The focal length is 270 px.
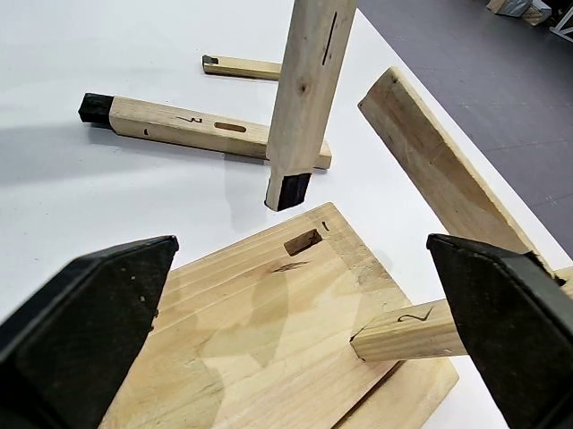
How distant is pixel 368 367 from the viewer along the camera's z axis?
0.627 ft

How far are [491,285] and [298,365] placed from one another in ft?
0.47

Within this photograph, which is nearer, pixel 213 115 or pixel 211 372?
pixel 211 372

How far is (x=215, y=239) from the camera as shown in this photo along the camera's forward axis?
238 millimetres

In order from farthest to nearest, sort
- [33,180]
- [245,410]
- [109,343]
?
[33,180] > [245,410] > [109,343]

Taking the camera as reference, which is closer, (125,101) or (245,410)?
(245,410)

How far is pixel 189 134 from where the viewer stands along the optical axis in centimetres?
26.8

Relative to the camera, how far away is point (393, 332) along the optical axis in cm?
16.7

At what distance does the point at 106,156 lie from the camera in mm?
252

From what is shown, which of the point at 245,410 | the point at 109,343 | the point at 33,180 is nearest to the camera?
the point at 109,343

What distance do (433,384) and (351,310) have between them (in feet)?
0.25

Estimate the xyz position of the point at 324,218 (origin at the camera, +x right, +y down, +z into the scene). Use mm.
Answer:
(27, -9, 248)

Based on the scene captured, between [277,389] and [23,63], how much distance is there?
411mm

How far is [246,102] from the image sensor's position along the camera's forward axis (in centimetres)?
34.6

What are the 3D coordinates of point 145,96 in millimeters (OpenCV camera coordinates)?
(-168, -149, 306)

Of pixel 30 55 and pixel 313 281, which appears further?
pixel 30 55

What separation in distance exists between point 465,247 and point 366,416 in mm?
155

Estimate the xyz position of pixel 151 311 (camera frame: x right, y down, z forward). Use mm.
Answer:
(-43, 25, 82)

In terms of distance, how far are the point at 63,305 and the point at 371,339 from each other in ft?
0.56

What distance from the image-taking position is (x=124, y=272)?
0.07m

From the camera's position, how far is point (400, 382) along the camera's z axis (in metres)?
0.19

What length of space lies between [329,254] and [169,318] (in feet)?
0.42

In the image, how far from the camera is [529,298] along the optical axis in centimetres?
5.9
